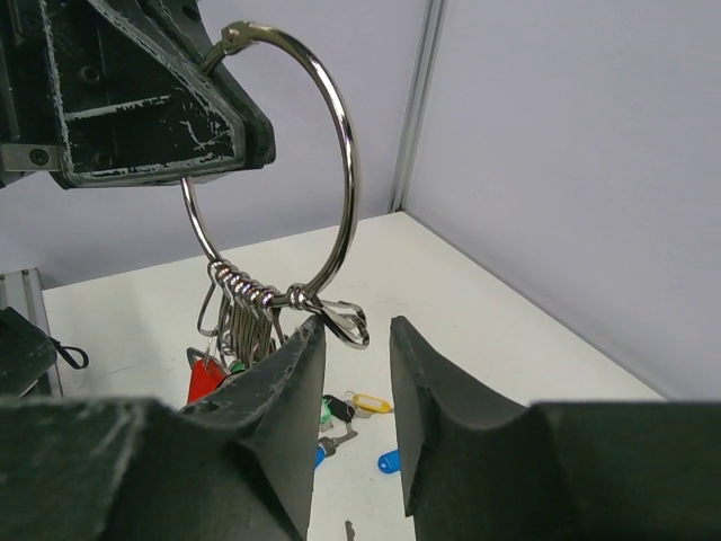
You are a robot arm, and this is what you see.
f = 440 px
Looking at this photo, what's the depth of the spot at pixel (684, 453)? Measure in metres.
It's about 0.03 metres away.
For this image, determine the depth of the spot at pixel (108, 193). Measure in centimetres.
It's 69 centimetres away.
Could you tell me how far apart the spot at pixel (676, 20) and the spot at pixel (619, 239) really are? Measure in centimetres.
29 centimetres
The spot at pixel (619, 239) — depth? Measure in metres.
0.66 metres from the camera.
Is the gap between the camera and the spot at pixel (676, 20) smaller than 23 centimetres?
no
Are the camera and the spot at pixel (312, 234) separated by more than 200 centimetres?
no
